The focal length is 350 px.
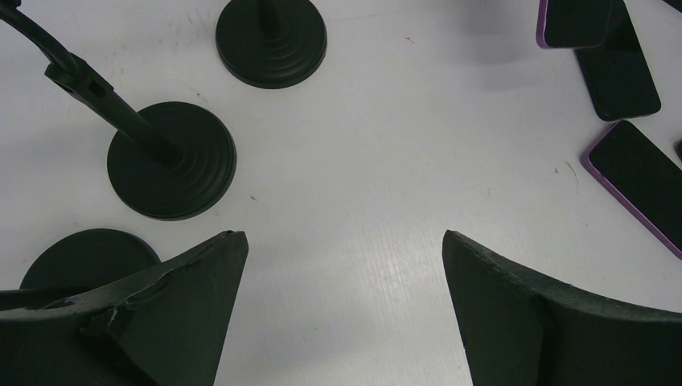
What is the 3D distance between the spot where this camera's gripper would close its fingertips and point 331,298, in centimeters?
17.7

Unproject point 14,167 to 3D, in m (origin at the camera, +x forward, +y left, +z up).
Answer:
(0.318, 0.306, 0.027)

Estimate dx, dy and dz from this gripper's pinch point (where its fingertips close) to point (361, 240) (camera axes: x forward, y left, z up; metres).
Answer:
(0.175, -0.016, -0.023)

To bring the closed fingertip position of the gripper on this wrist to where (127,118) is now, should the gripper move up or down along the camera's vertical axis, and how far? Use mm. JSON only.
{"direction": "up", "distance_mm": 71}

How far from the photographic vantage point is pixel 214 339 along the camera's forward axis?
0.385 ft

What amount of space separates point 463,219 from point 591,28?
0.194 meters

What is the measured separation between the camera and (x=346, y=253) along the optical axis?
1.053 ft

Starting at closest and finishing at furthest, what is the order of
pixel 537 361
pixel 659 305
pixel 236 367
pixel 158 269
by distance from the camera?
pixel 537 361 → pixel 158 269 → pixel 236 367 → pixel 659 305

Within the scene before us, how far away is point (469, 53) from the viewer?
0.380 meters

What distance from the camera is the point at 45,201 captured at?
12.33 inches

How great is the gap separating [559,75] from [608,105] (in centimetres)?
5.9

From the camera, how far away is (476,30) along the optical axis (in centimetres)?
38.7

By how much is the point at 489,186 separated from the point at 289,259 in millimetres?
206

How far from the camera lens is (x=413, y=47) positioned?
1.237 ft

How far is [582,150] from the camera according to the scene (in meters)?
0.361

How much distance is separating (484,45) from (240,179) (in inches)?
11.77

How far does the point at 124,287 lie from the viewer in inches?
3.34

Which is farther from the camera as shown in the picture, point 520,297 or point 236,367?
point 236,367

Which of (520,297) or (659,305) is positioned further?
(659,305)

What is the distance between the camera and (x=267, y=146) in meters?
0.340

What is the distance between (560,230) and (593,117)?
0.135 meters

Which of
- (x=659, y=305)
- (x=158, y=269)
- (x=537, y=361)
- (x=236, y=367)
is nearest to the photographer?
(x=537, y=361)

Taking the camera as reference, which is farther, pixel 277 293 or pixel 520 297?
pixel 277 293

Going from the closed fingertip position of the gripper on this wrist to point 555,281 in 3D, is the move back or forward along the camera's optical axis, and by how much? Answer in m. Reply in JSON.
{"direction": "back", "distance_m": 0.061}

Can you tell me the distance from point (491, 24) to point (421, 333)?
0.340 metres

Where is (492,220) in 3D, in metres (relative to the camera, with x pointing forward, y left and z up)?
(0.337, -0.142, -0.023)

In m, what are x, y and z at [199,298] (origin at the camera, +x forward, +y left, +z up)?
(0.104, 0.044, -0.031)
